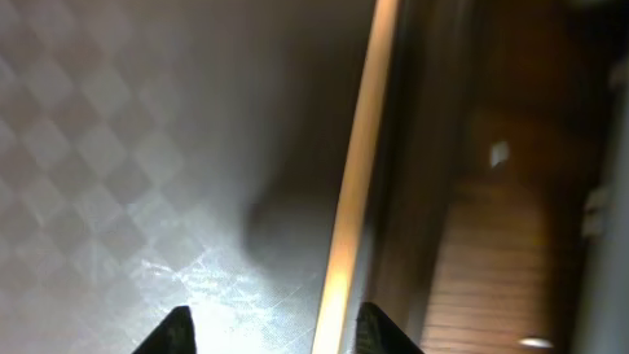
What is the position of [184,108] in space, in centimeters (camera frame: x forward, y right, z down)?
(11.8, -3.7, -2.0)

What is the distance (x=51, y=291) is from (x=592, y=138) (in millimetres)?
165

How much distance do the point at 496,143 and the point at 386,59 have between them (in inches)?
1.50

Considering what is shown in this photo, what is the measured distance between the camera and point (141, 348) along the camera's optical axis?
0.071m

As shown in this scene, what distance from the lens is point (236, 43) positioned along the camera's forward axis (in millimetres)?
116

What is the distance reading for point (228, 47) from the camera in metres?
0.116

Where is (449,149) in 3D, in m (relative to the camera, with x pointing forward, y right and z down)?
(0.120, 0.037, -0.007)

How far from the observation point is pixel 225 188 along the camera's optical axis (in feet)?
0.398

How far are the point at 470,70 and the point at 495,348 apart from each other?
0.266 feet

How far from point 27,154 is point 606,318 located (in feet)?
0.573

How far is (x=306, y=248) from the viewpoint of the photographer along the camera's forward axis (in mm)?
124

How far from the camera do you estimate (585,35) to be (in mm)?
116

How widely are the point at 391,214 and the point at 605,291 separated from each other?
0.062 metres

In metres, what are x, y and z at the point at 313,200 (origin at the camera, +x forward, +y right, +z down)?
(0.122, 0.000, 0.007)

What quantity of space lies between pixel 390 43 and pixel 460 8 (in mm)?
20

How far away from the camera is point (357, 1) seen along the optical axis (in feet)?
0.376

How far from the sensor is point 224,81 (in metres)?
0.117

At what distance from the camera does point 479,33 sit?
0.116 m
